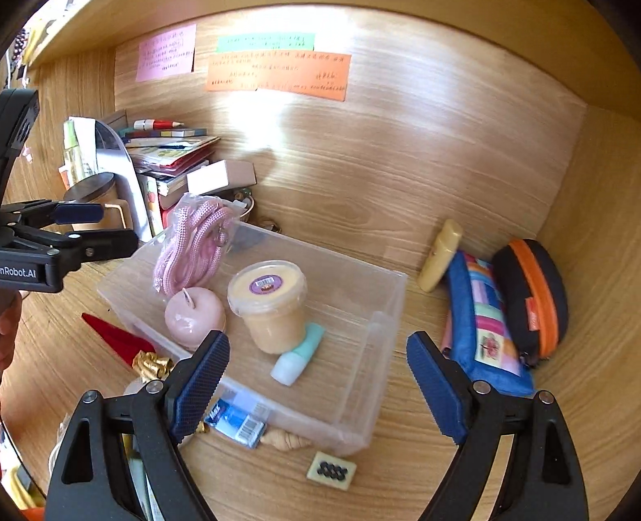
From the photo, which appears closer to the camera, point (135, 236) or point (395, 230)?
point (135, 236)

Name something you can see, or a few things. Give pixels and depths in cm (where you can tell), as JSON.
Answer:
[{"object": "lidded yellow tub", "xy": [272, 304], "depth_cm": 18.9}, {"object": "blue pencil case", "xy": [481, 324], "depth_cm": 21.4}, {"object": "black zip case", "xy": [530, 300], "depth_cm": 18.9}, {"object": "bagged pink rope", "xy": [194, 242]}, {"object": "gold tassel", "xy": [152, 365], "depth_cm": 15.3}, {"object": "small mint tube", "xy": [298, 353], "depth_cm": 22.0}]

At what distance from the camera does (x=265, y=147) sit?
33.0 centimetres

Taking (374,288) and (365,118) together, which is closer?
(374,288)

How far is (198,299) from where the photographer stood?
0.217m

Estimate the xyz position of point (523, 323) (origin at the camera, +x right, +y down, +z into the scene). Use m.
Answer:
(0.205, 0.061, 0.188)

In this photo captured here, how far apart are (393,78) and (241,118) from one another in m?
0.214

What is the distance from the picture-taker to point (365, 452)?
16.9 centimetres

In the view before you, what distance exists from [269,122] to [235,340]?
0.917 ft

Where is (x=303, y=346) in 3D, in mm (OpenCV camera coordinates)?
(-16, 80, 227)

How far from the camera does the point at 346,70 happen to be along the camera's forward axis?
240mm

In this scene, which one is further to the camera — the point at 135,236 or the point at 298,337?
the point at 298,337

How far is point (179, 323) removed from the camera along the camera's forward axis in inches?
7.91

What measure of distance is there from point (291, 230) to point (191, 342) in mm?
237

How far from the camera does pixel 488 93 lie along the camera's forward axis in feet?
0.662

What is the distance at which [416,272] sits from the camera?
0.368 metres

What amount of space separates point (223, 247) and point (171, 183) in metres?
0.128

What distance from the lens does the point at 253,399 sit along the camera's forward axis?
0.132 m
